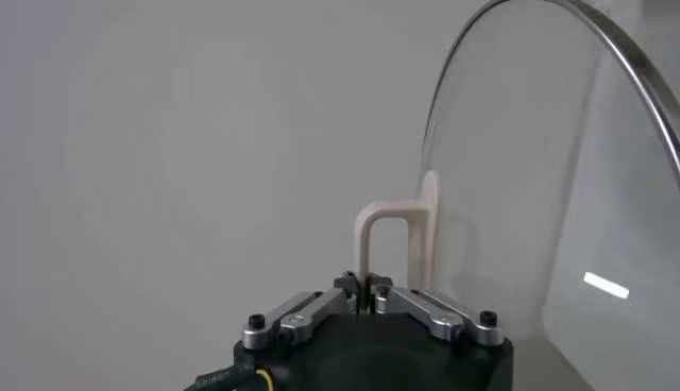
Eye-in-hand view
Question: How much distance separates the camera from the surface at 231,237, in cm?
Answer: approximately 55.3 cm

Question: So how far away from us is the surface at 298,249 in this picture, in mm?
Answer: approximately 557 mm

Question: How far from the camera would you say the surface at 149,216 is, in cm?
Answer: approximately 54.4 cm

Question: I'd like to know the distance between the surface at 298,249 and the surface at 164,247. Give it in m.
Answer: approximately 0.214 m

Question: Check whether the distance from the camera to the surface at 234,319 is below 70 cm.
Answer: yes

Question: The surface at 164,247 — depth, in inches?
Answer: approximately 21.8 in

